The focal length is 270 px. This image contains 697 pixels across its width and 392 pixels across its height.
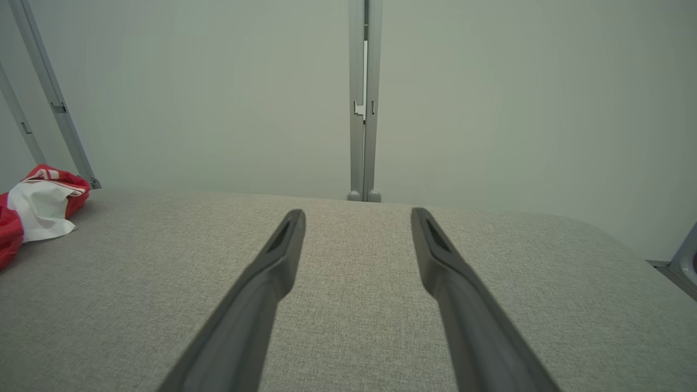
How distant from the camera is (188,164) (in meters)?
0.830

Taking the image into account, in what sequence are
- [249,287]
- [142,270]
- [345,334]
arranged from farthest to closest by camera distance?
1. [142,270]
2. [345,334]
3. [249,287]

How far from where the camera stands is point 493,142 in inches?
26.95

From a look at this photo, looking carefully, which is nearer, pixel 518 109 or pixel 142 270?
pixel 142 270

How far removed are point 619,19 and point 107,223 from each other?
3.401 feet

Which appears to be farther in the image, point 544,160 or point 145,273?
point 544,160

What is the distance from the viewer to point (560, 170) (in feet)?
2.247

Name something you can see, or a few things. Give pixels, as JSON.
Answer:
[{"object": "garment", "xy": [32, 209]}]

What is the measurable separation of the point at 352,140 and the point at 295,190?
0.232 meters

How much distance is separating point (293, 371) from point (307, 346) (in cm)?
2.1

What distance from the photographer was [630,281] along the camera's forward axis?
29.4 cm

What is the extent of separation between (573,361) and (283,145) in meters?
0.717

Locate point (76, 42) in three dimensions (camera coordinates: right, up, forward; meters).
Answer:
(-0.769, 0.434, 0.712)

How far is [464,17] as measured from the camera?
1.918 feet

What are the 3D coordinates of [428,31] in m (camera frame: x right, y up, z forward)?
(0.180, 0.374, 0.606)

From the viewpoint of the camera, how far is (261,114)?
2.402 ft

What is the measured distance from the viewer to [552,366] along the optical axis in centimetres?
20.6

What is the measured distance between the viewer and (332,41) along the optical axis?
0.636 metres
